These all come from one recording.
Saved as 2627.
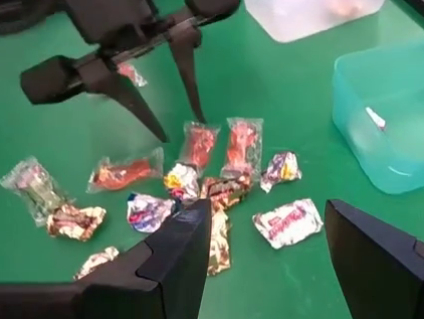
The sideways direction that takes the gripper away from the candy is left.
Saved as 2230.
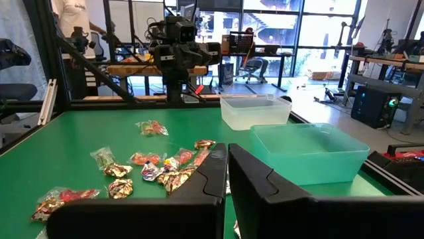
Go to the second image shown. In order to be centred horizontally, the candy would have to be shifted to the right.
